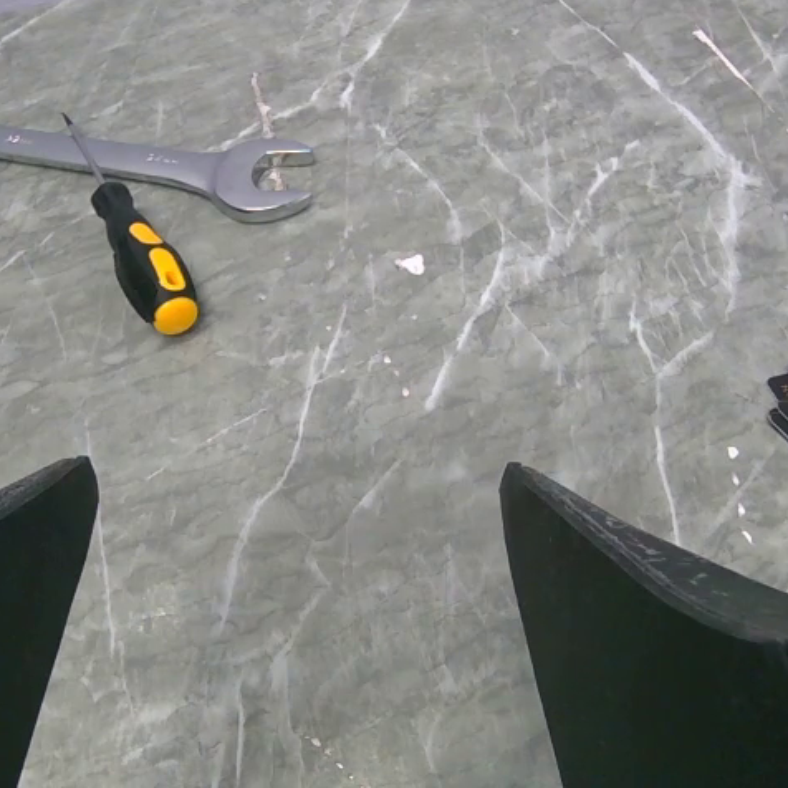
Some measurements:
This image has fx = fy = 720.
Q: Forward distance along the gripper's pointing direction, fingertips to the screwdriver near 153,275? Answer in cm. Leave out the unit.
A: 12.6
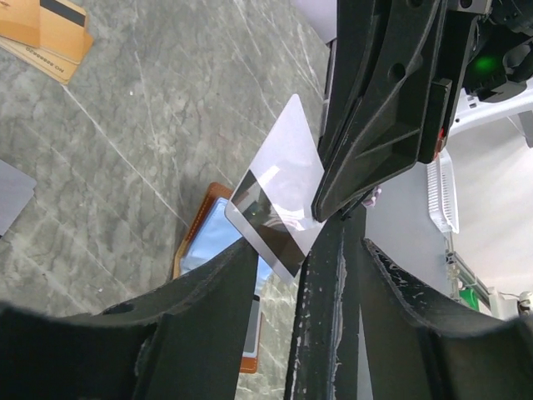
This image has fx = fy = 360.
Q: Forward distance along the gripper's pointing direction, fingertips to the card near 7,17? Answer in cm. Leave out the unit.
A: 18.0
